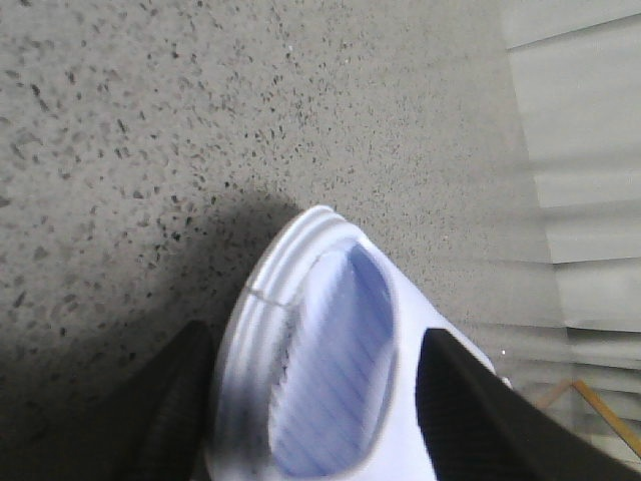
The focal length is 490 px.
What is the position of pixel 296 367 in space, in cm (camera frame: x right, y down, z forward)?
(-0.7, 4.4, 14.7)

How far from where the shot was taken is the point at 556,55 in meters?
0.54

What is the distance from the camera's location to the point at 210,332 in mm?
104

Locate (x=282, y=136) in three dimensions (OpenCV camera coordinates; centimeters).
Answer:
(-1.4, -3.2, 18.6)

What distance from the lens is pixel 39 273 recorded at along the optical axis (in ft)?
0.35

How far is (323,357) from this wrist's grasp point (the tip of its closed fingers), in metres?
0.04

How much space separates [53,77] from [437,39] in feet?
0.95

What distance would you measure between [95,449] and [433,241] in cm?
27.3

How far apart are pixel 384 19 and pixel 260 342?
0.690 ft

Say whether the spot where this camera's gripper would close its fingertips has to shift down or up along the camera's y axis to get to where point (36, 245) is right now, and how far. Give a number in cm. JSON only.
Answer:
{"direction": "up", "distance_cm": 2.8}

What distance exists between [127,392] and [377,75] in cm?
21.6

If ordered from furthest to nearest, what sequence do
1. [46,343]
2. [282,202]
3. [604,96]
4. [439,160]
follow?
[604,96]
[439,160]
[282,202]
[46,343]

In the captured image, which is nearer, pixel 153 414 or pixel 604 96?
pixel 153 414

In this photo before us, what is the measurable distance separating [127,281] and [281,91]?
9.5 cm

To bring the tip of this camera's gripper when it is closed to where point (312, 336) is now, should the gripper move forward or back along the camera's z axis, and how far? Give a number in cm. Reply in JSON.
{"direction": "forward", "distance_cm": 3.8}

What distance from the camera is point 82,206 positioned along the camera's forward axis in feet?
0.38

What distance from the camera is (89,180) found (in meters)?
0.12

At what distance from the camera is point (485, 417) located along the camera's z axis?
78 millimetres

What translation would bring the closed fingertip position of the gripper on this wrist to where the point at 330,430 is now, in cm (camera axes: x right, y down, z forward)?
(0.3, 2.6, 2.3)

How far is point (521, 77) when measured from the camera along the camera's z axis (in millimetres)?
565

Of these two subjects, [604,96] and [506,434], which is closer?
[506,434]

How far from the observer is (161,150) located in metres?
0.14

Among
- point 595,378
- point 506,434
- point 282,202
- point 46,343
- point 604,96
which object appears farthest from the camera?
point 595,378

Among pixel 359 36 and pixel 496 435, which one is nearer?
pixel 496 435

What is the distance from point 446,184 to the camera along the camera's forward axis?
0.35 meters

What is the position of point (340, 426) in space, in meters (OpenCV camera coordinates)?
(0.005, 0.058, 0.141)

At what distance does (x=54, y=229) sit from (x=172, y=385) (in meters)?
0.05
